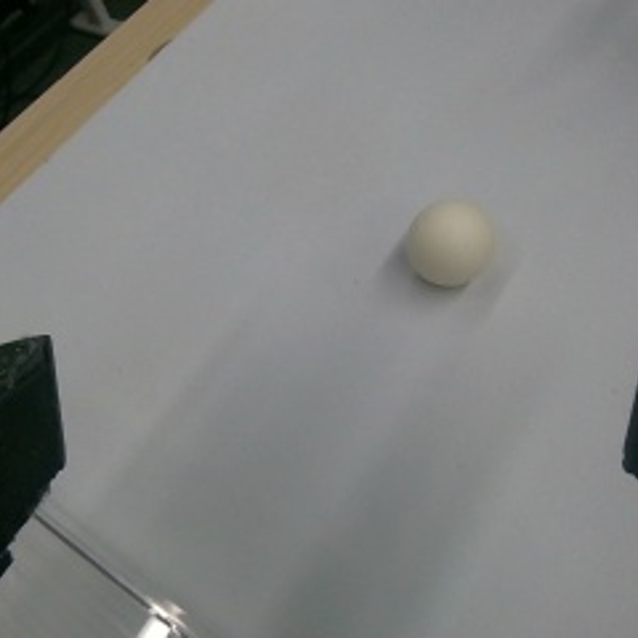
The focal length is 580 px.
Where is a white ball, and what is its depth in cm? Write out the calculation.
Position in the image: (450, 240)
Endpoints: (408, 244), (493, 244)
Size in the image = 493 - 408 = 85 px
True size: about 3.8 cm
Depth = focal length * true size / size in the image = 580 * 3.8 / 85 = 25.9 cm
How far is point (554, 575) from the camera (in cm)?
21.4
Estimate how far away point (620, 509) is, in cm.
22.2
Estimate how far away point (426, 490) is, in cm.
23.9
